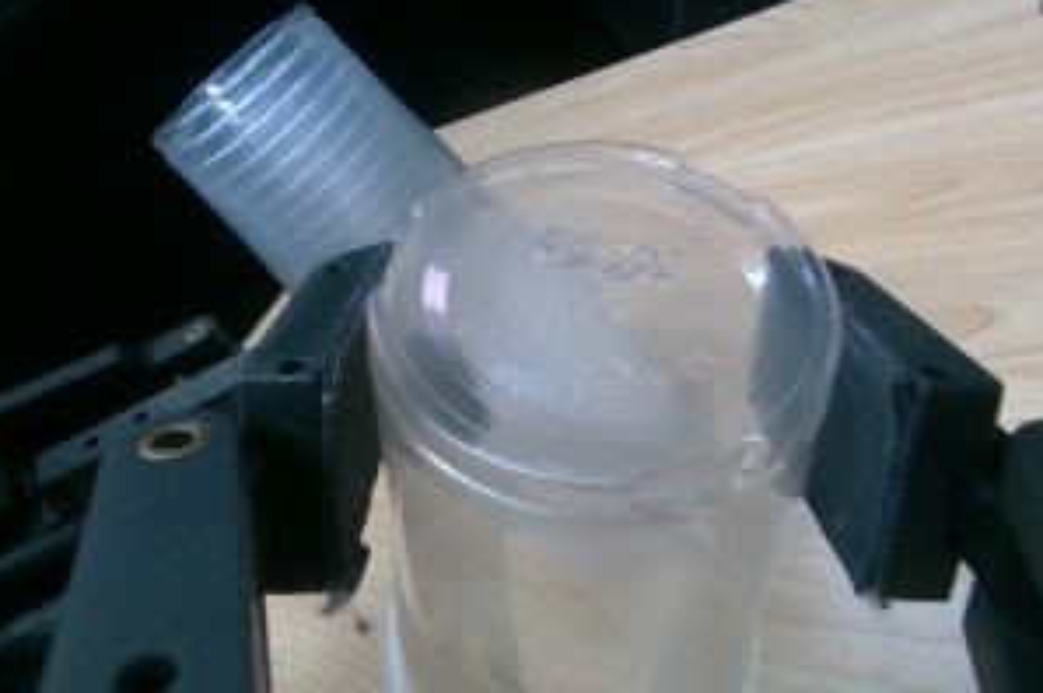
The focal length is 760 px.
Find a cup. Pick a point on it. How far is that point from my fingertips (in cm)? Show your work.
Where the fingertips would meet: pixel (563, 316), depth ≈ 11.2 cm
Cup: pixel (603, 316), depth ≈ 8.6 cm
Ahead = object depth - fingertip depth = 8.6 - 11.2 = -2.6 cm
Right of the fingertips ≈ 0.3 cm
Down from the fingertips ≈ -0.1 cm
Straight-line distance = sqrt(ahead^2 + right^2 + down^2) = sqrt((-2.6)^2 + 0.3^2 + (-0.1)^2) = 2.6 cm
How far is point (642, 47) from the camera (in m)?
1.62
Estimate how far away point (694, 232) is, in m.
0.09
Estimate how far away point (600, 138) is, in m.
0.48
